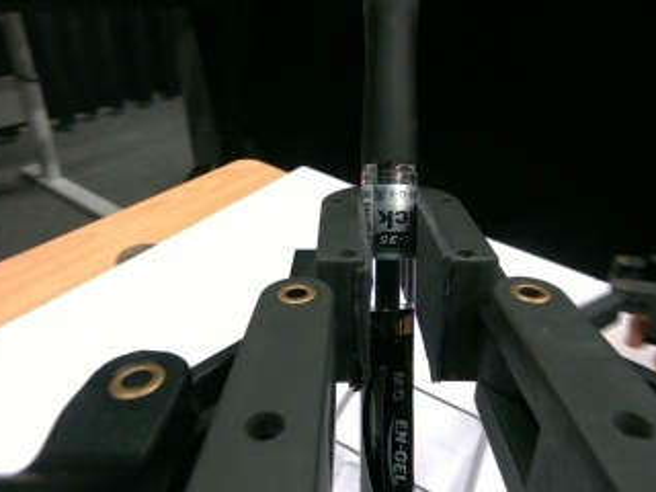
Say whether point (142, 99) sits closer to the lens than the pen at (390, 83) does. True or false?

false

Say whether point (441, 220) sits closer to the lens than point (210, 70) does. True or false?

true

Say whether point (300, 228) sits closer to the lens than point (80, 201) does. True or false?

true

